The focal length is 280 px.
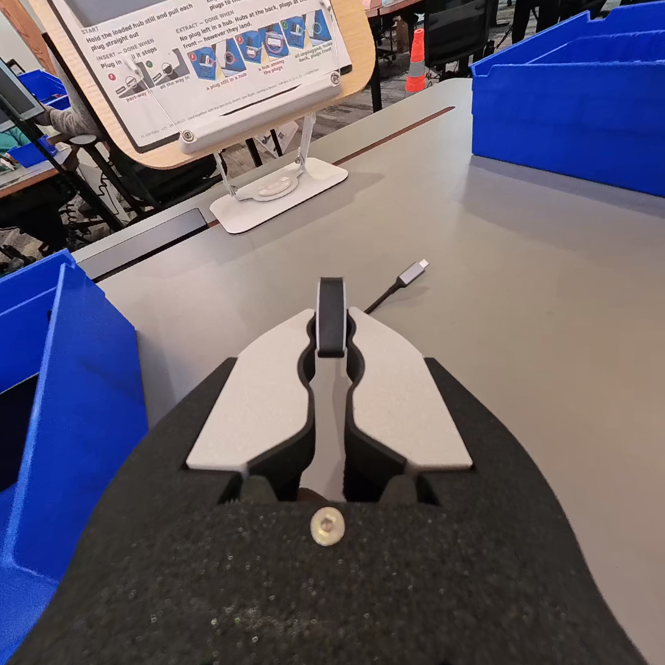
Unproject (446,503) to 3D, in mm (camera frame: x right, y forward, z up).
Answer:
(23, 56, -34)

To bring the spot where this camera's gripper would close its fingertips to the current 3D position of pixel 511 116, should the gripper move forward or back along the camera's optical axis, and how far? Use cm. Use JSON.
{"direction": "forward", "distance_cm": 19.5}

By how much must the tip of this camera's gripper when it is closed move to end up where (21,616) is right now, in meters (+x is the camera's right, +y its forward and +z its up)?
(-0.191, 0.029, -0.185)

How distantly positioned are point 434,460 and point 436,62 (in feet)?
10.417

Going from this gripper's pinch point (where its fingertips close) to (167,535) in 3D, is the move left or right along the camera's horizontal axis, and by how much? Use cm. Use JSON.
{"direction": "left", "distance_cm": 2.7}

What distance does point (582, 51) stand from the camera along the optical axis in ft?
1.298

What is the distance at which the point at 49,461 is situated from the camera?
0.419ft

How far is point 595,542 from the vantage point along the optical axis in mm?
137

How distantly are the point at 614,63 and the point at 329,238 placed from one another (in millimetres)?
299

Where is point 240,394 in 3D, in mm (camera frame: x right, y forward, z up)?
(-27, 80, -18)

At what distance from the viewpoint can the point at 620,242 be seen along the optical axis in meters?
0.249

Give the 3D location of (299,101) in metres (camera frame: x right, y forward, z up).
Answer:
(-0.040, 0.337, 0.279)

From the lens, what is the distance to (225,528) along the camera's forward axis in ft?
0.160

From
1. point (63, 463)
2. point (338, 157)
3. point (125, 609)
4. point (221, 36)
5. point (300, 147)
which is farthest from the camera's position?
point (338, 157)

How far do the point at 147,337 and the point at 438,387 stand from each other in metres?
0.341

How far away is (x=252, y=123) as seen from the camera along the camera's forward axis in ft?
1.091

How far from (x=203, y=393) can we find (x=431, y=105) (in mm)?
762

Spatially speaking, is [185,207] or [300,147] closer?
[300,147]

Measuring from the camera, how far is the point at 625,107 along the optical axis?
254 mm

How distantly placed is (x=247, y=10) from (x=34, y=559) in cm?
49.4

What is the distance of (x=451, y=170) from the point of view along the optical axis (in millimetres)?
401

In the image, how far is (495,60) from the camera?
353mm

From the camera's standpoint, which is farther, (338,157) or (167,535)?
(338,157)

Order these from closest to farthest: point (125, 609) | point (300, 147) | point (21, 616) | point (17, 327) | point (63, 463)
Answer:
point (125, 609) → point (63, 463) → point (21, 616) → point (17, 327) → point (300, 147)

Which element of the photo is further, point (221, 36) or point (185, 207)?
point (185, 207)

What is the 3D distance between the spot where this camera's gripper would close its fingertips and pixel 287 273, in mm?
209

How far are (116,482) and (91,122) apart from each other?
1.862 meters
